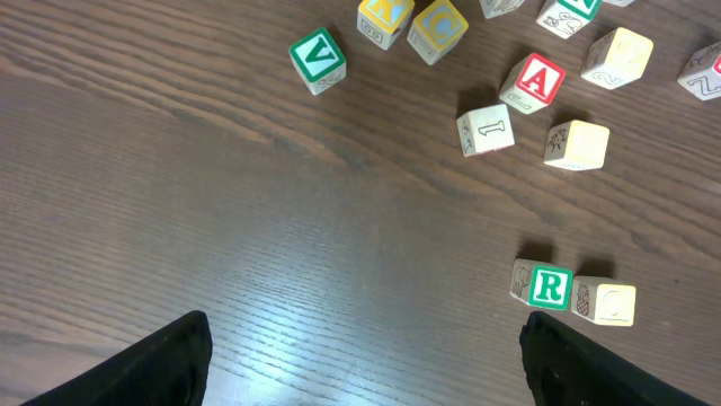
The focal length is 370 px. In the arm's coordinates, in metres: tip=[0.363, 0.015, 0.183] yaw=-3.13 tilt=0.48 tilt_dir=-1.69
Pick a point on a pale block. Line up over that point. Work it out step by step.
Pale block: at (484, 123)
Spot straight below the gripper: (343, 251)
Offset right in the picture ~ 0.098 m
Offset up in the picture ~ 0.095 m
Picture right, in the arm's axes = (cos(yaw), sin(yaw)) = (cos(-3.13), sin(-3.13)) = (-1.000, -0.012)
Picture up, in the arm's axes = (-sin(yaw), cos(yaw)) = (0.012, -1.000)
Move = offset right * picture right + offset up * picture up = 0.098 * (-1.000, -0.012) + 0.095 * (0.012, -1.000) = (-0.097, -0.096) m
Target = tip + move = (0.363, 0.015) + (-0.097, -0.096) = (0.266, -0.081) m
Length of the move = sqrt((-0.097)**2 + (-0.096)**2) = 0.136 m
Lined up to begin with (within 0.02 m)? 0.136 >= 0.02, so no
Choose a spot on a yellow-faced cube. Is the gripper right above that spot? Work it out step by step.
Yellow-faced cube: at (620, 54)
Spot straight below the gripper: (343, 251)
Offset right in the picture ~ 0.198 m
Offset up in the picture ~ 0.149 m
Picture right, in the arm's axes = (cos(yaw), sin(yaw)) = (cos(-3.13), sin(-3.13)) = (-1.000, -0.012)
Picture up, in the arm's axes = (-sin(yaw), cos(yaw)) = (0.012, -1.000)
Move = offset right * picture right + offset up * picture up = 0.198 * (-1.000, -0.012) + 0.149 * (0.012, -1.000) = (-0.196, -0.151) m
Target = tip + move = (0.363, 0.015) + (-0.196, -0.151) = (0.167, -0.136) m
Length of the move = sqrt((-0.196)**2 + (-0.151)**2) = 0.247 m
Lined up (within 0.02 m)? 0.247 >= 0.02, so no
